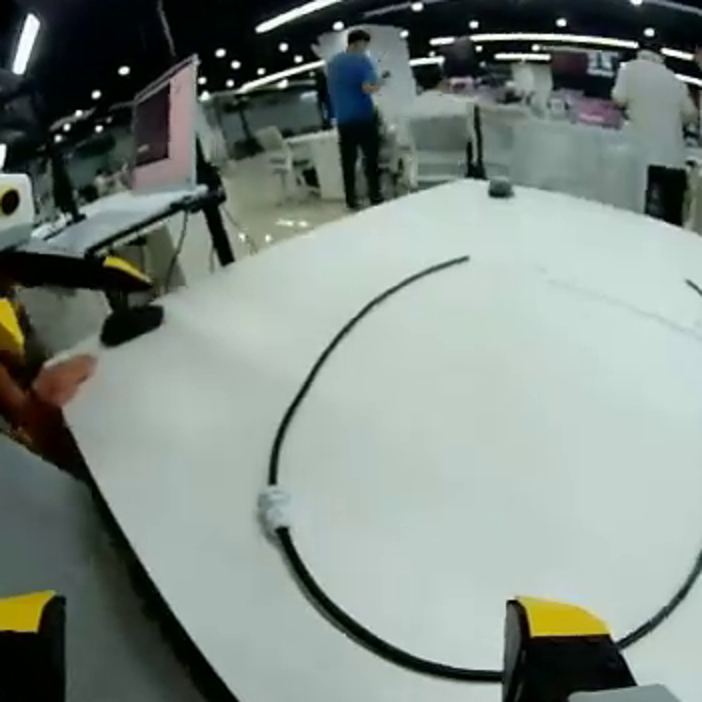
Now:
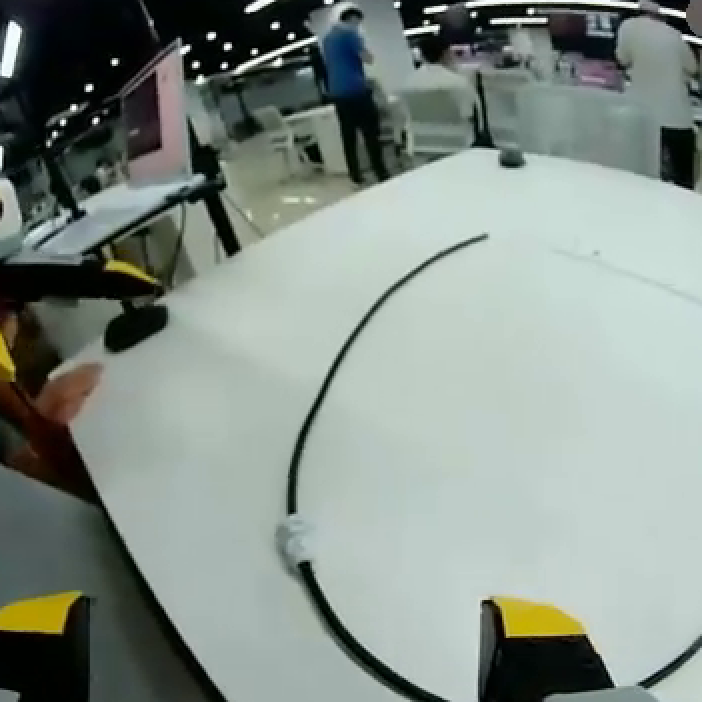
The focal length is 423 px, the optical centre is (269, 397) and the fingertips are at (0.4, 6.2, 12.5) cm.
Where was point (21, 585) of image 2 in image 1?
[9, 562]
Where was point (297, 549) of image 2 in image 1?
[276, 516]
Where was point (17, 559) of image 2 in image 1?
[12, 527]
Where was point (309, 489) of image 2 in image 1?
[289, 467]
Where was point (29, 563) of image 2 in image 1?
[20, 536]
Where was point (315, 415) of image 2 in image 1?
[297, 406]
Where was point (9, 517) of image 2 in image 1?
[4, 489]
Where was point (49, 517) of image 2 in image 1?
[42, 491]
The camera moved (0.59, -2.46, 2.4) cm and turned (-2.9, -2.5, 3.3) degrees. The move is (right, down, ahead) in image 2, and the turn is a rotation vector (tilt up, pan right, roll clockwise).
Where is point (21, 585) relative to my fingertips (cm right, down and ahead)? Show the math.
Same point in image 1: (9, 562)
Lens distortion: too large to triangulate
Depth by eye ≈ 22.7 cm
Right of the camera ≈ -16.6 cm
Down from the camera ≈ 12.5 cm
Offset = (right, down, depth) - fingertips = (-16.6, 12.5, 22.7) - (0.4, 6.2, 12.5) = (-17.0, 6.3, 10.2) cm
Would closing now pinch that exact spot? no
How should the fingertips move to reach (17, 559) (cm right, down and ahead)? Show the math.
Same point in image 1: (12, 527)
Lens distortion: too large to triangulate
Depth by eye ≈ 24.3 cm
Right of the camera ≈ -17.7 cm
Down from the camera ≈ 11.3 cm
Offset = (right, down, depth) - fingertips = (-17.7, 11.3, 24.3) - (0.4, 6.2, 12.5) = (-18.1, 5.1, 11.8) cm
Would closing now pinch that exact spot? no
